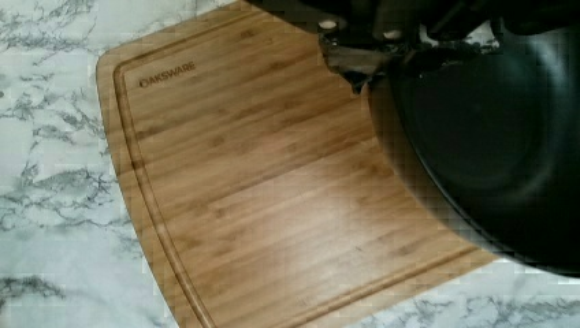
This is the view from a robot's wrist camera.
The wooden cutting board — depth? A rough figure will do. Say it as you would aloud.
fourteen inches
